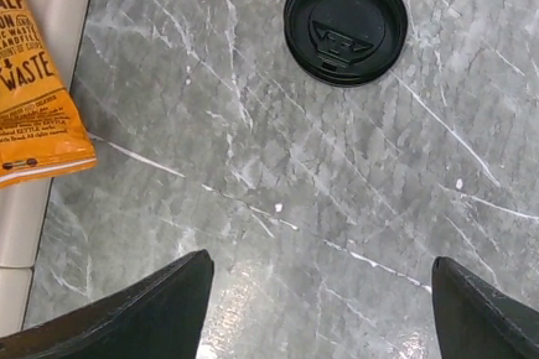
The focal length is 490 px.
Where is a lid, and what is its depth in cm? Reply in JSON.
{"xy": [345, 25], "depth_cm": 37.0}
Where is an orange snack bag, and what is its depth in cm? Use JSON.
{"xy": [5, 69], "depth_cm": 31.4}
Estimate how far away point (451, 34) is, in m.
0.393
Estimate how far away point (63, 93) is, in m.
0.319
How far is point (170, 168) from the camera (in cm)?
37.2
